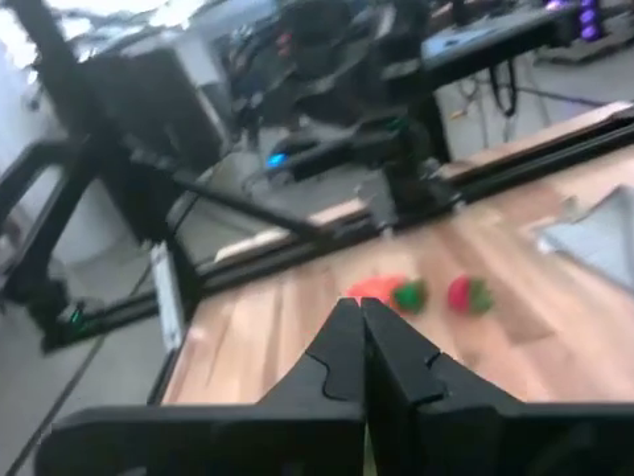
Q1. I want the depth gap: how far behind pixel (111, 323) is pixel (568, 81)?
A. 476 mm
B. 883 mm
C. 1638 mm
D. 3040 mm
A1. D

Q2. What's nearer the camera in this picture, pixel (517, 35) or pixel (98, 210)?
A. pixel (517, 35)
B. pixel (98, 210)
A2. A

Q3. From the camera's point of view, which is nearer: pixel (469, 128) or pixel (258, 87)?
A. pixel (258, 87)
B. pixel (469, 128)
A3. A

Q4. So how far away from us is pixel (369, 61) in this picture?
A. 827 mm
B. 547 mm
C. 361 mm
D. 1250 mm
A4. C

